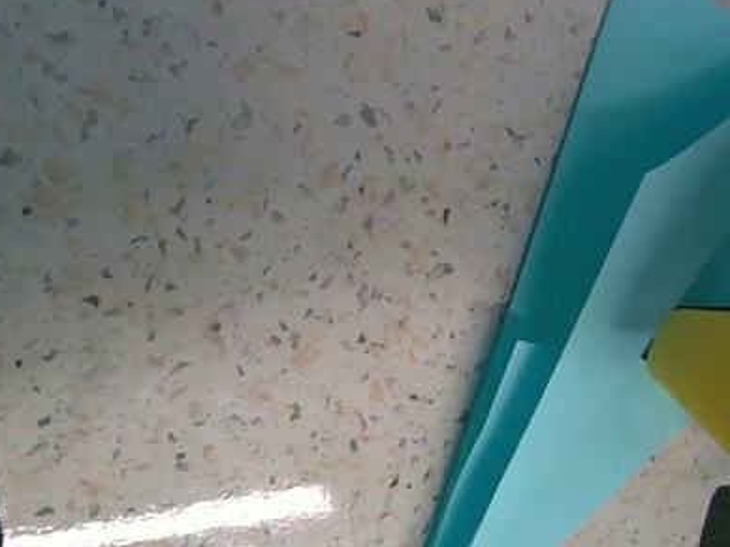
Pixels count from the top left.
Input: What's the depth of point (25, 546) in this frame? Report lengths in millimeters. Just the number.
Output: 122
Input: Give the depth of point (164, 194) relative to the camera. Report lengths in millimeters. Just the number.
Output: 126
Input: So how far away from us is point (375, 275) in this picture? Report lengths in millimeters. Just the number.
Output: 153
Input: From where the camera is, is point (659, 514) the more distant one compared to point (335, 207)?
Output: yes
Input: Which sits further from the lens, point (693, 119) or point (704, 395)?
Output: point (693, 119)
